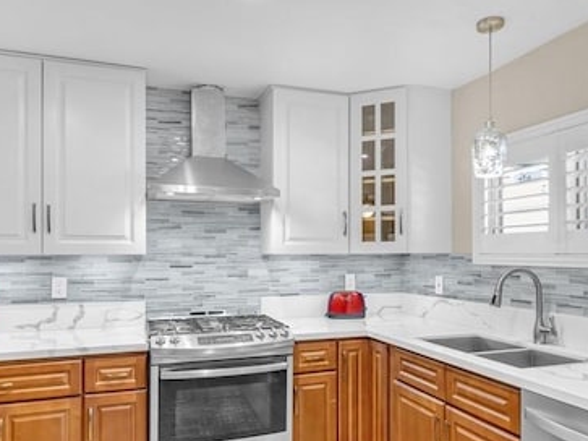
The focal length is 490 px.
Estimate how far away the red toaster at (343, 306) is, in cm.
335.7
